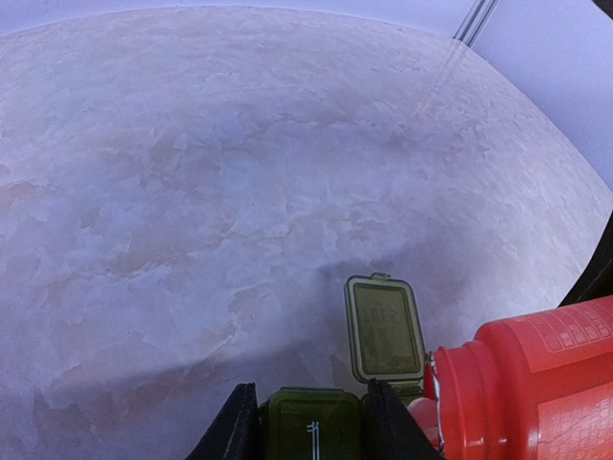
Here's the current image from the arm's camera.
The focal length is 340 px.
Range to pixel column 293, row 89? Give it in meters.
0.223 m from the camera.
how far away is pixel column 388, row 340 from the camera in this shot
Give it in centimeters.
Somewhere near 11.1 cm.
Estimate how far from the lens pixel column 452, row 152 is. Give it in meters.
Roughly 0.240 m from the viewpoint.
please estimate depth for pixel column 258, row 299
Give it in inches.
It's roughly 5.0 in from the lens.
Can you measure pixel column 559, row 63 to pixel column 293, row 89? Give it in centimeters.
Estimated: 55.2 cm.
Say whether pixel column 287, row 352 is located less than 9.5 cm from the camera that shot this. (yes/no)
no
